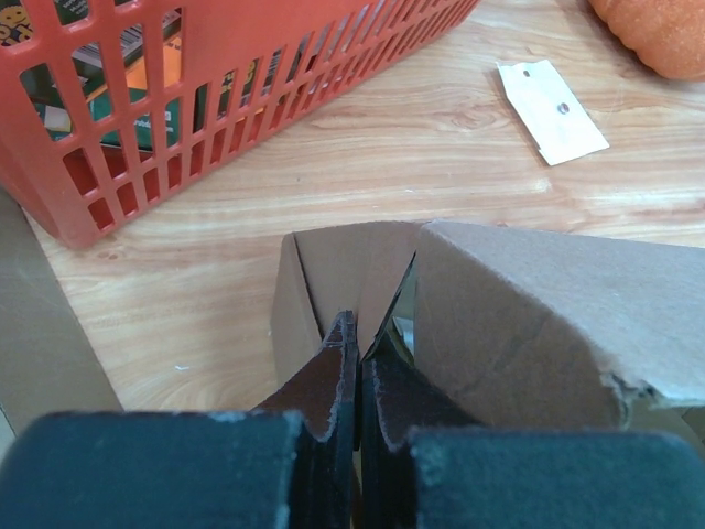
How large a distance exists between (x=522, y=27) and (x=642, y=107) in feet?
0.512

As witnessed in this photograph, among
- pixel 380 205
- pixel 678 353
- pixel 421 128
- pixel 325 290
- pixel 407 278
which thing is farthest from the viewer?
pixel 421 128

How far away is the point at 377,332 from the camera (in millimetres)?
118

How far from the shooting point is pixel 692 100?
0.536 m

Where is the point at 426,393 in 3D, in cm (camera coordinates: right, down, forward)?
(1.4, 2.4, 8.7)

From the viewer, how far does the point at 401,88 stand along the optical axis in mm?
393

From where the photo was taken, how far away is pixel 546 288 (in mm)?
76

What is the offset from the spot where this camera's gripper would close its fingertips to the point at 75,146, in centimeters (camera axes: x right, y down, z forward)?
(-10.2, -6.1, 2.4)

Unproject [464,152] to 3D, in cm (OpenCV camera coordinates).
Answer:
(9.2, -9.2, 38.9)

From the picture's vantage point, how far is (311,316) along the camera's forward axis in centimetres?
18.1

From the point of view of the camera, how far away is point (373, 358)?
106 mm

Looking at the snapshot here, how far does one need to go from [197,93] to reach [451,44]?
0.974 ft

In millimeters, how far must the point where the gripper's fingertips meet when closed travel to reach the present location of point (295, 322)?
64

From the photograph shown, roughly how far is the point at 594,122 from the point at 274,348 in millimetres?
386

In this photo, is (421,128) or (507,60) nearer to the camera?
(421,128)

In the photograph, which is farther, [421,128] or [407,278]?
[421,128]

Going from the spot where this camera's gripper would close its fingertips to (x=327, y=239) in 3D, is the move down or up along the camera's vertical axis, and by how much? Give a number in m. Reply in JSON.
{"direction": "up", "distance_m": 0.027}

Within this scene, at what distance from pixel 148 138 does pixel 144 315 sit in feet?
0.334

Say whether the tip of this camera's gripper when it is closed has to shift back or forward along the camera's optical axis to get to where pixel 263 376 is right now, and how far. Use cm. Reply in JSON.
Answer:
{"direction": "forward", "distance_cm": 12.6}

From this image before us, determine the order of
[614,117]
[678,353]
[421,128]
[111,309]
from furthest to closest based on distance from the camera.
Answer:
[614,117], [421,128], [111,309], [678,353]

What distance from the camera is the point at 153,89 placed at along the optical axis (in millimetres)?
178

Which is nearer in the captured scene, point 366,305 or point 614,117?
point 366,305

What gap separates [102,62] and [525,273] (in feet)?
0.465

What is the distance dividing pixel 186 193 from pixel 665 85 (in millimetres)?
538

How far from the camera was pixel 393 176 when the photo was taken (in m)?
0.357

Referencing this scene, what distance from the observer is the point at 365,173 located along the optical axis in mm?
350

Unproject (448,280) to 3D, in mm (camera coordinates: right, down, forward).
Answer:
(19, 3, 94)
